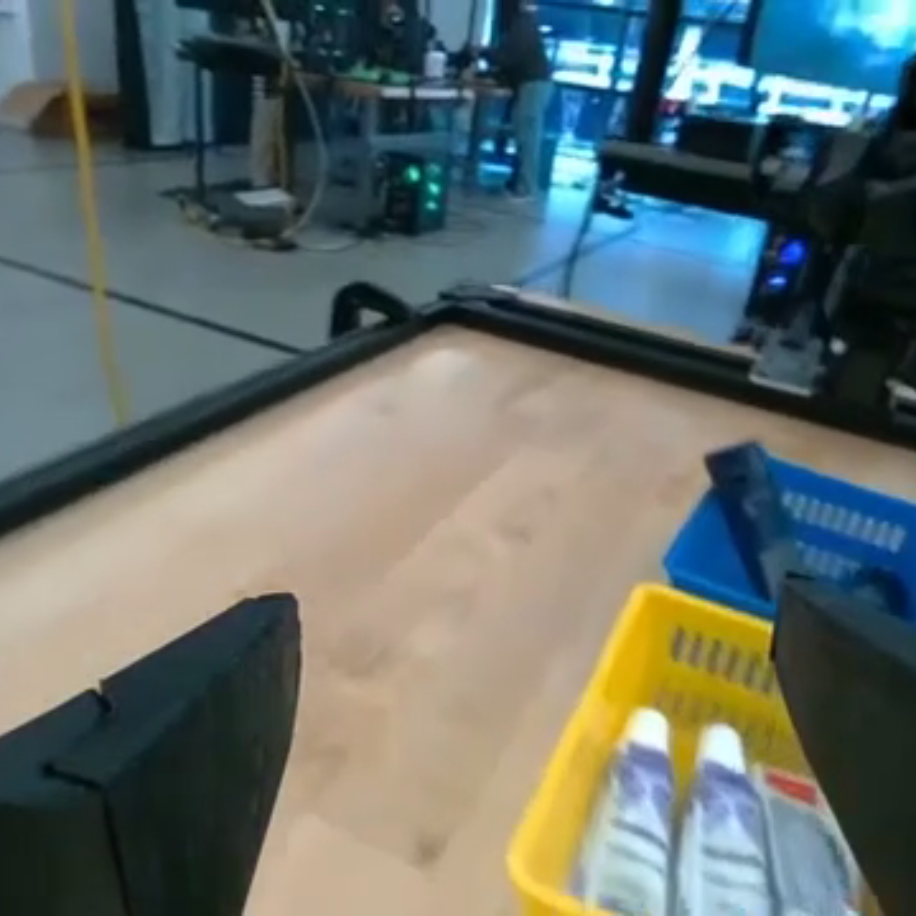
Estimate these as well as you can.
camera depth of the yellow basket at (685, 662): 32.0 cm.
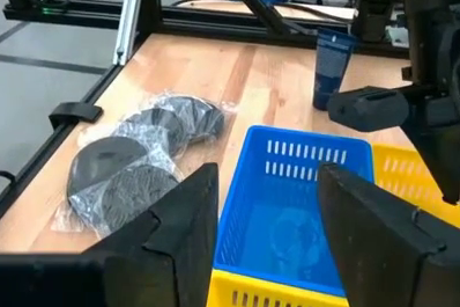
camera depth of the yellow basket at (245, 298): 24.4 cm.
